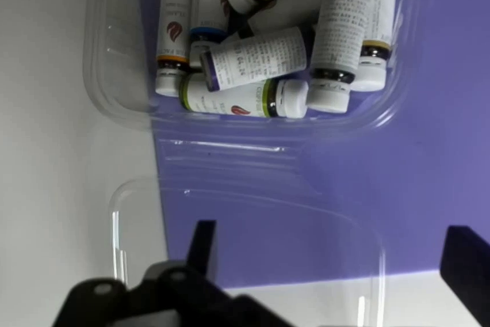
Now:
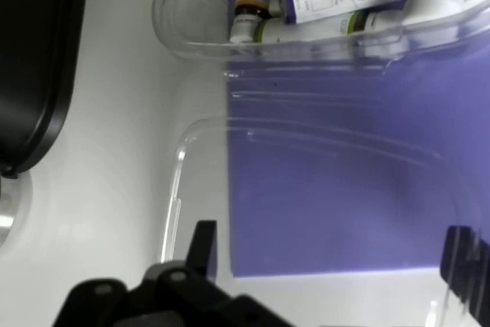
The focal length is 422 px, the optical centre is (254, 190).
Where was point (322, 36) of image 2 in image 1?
[242, 102]
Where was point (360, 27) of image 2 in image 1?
[273, 95]
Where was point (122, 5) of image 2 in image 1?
[25, 19]
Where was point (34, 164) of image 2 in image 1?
out of view
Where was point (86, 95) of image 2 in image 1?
out of view
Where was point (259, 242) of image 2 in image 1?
hidden
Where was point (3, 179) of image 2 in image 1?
out of view
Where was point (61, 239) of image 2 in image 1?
out of view
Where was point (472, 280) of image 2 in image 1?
on the gripper
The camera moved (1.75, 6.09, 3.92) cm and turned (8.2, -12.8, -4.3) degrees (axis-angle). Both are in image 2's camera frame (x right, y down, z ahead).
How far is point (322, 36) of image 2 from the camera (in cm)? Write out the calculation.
In image 1: (242, 102)
Lens distortion: small
With the camera's turn undone = (242, 102) rotated by (-8.2, 12.8, 4.3) degrees = (341, 166)
Parallax in y = 166 - 36 = 130 px
Pixels from centre = 166 - 190 = -24 px
Depth = (focal length · move down - pixels from centre · move ahead) / parallax = (422 · 6.09 - (-24) · 3.92) / 130 = (2569.98 - (-94.08)) / 130 = 2664.06 / 130 = 20.5 cm
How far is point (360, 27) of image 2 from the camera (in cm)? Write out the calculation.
In image 1: (273, 95)
Lens distortion: small
With the camera's turn undone = (273, 95) rotated by (-8.2, 12.8, 4.3) degrees = (374, 160)
Parallax in y = 160 - 27 = 133 px
Pixels from centre = 160 - 190 = -30 px
Depth = (focal length · move down - pixels from centre · move ahead) / parallax = (422 · 6.09 - (-30) · 3.92) / 133 = (2569.98 - (-117.6)) / 133 = 2687.58 / 133 = 20.2 cm
